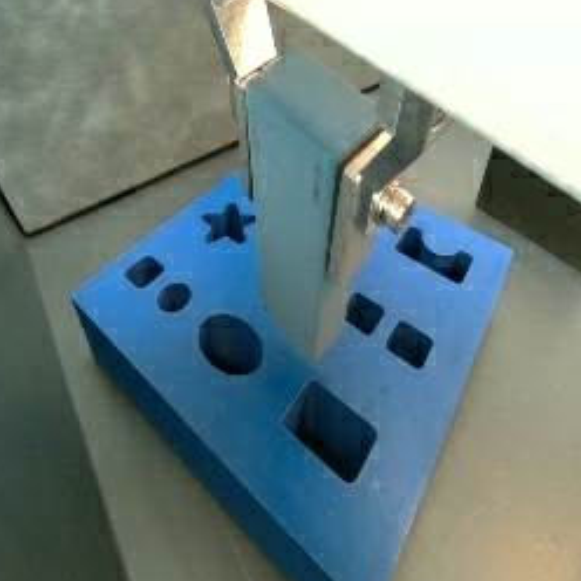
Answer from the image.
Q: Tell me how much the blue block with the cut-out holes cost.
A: I can't tell what the blue block cost from a photo.
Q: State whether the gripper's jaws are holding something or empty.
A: Holding something
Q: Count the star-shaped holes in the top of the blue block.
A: There is one star-shaped hole.
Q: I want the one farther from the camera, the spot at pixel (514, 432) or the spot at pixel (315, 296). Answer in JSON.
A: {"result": "spot at pixel (514, 432)"}
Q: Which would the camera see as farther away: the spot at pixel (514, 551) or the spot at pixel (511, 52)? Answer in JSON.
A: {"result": "spot at pixel (514, 551)"}
